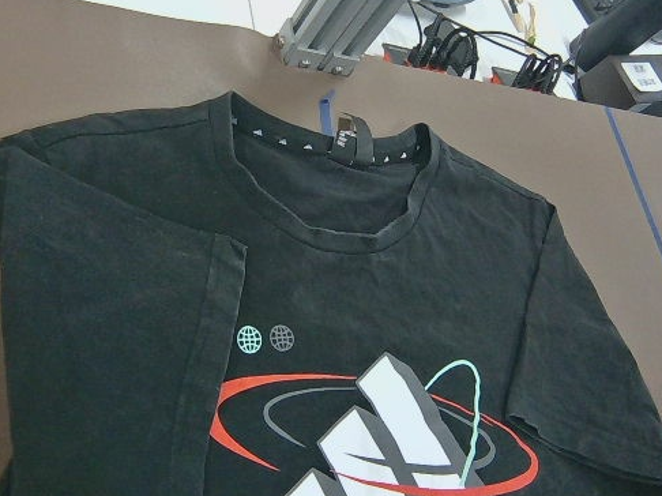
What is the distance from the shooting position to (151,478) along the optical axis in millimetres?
345

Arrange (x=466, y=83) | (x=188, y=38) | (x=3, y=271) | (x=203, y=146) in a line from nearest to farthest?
1. (x=3, y=271)
2. (x=203, y=146)
3. (x=188, y=38)
4. (x=466, y=83)

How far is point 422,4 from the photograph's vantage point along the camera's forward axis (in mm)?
813

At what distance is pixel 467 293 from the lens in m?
0.517

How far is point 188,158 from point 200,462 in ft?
0.654

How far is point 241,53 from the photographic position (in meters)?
0.505

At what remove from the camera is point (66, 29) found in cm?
43.7

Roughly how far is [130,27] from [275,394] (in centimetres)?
28.7

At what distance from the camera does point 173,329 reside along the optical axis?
384 mm

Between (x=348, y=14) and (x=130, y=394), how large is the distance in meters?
0.313

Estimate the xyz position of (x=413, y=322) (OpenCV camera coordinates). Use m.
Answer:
(0.062, 0.056, 0.478)

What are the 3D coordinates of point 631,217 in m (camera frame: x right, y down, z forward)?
(0.322, -0.033, 0.683)

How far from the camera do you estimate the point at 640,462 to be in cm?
49.3

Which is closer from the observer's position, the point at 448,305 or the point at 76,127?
the point at 76,127

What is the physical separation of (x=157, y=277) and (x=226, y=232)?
0.060 metres

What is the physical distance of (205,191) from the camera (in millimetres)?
434

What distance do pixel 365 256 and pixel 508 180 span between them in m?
0.199

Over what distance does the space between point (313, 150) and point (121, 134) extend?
0.147 m

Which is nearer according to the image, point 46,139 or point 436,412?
point 46,139

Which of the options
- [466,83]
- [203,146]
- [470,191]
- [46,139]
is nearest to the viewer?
[46,139]

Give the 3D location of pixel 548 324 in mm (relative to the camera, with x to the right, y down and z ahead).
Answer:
(183, 65, 538)

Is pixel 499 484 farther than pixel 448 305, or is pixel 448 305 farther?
pixel 448 305

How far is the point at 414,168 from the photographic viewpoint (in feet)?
1.785
